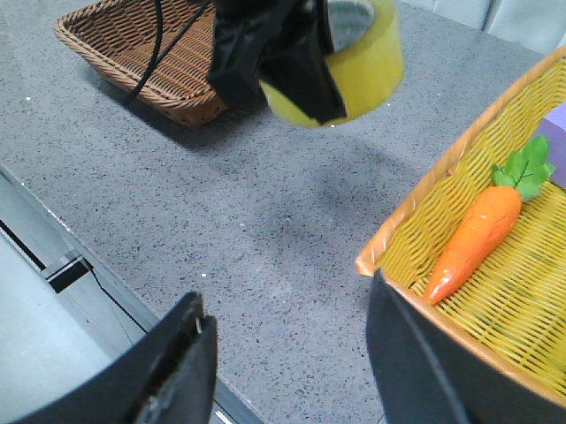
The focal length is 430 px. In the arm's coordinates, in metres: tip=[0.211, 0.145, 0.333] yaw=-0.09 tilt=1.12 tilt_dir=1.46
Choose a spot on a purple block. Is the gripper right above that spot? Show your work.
Purple block: pixel (553, 124)
Going straight down, the gripper lands: below the picture
Error right in the picture ≈ 0.255 m
Error up in the picture ≈ 0.277 m
Picture right, in the arm's axes = (cos(yaw), sin(yaw)) = (cos(-0.09), sin(-0.09)) = (0.996, -0.090)
Picture up, in the arm's axes = (-sin(yaw), cos(yaw)) = (0.090, 0.996)
Move = error right · picture right + error up · picture up = 0.255 · (0.996, -0.090) + 0.277 · (0.090, 0.996) = (0.279, 0.253) m
Goal = tip + move = (0.211, 0.145) + (0.279, 0.253) = (0.490, 0.398) m
Distance to move = √(0.279² + 0.253²) = 0.377 m
Lined up (within 0.02 m)? 0.377 ≥ 0.02, so no
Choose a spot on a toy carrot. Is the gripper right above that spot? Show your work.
Toy carrot: pixel (492, 215)
Going straight down, the gripper lands: below the picture
Error right in the picture ≈ 0.181 m
Error up in the picture ≈ 0.191 m
Picture right, in the arm's axes = (cos(yaw), sin(yaw)) = (cos(-0.09), sin(-0.09)) = (0.996, -0.090)
Picture up, in the arm's axes = (-sin(yaw), cos(yaw)) = (0.090, 0.996)
Move = error right · picture right + error up · picture up = 0.181 · (0.996, -0.090) + 0.191 · (0.090, 0.996) = (0.197, 0.174) m
Goal = tip + move = (0.211, 0.145) + (0.197, 0.174) = (0.408, 0.319) m
Distance to move = √(0.197² + 0.174²) = 0.263 m
Lined up (within 0.02 m)? 0.263 ≥ 0.02, so no
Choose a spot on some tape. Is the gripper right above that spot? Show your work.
Tape: pixel (366, 70)
Going straight down, the gripper lands: below the picture
Error right in the picture ≈ 0.055 m
Error up in the picture ≈ 0.201 m
Picture right, in the arm's axes = (cos(yaw), sin(yaw)) = (cos(-0.09), sin(-0.09)) = (0.996, -0.090)
Picture up, in the arm's axes = (-sin(yaw), cos(yaw)) = (0.090, 0.996)
Move = error right · picture right + error up · picture up = 0.055 · (0.996, -0.090) + 0.201 · (0.090, 0.996) = (0.073, 0.195) m
Goal = tip + move = (0.211, 0.145) + (0.073, 0.195) = (0.284, 0.340) m
Distance to move = √(0.073² + 0.195²) = 0.208 m
Lined up (within 0.02 m)? 0.208 ≥ 0.02, so no
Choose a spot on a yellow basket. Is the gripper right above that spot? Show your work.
Yellow basket: pixel (506, 315)
Going straight down, the gripper lands: below the picture
Error right in the picture ≈ 0.181 m
Error up in the picture ≈ 0.118 m
Picture right, in the arm's axes = (cos(yaw), sin(yaw)) = (cos(-0.09), sin(-0.09)) = (0.996, -0.090)
Picture up, in the arm's axes = (-sin(yaw), cos(yaw)) = (0.090, 0.996)
Move = error right · picture right + error up · picture up = 0.181 · (0.996, -0.090) + 0.118 · (0.090, 0.996) = (0.191, 0.101) m
Goal = tip + move = (0.211, 0.145) + (0.191, 0.101) = (0.402, 0.246) m
Distance to move = √(0.191² + 0.101²) = 0.216 m
Lined up (within 0.02 m)? 0.216 ≥ 0.02, so no
